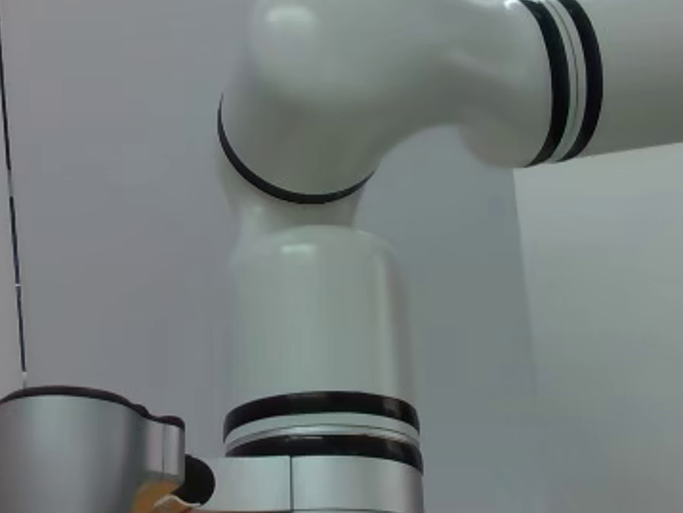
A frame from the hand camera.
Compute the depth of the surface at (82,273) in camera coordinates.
926 mm
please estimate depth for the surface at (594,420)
2573 mm
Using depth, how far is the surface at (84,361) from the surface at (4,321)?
72 mm
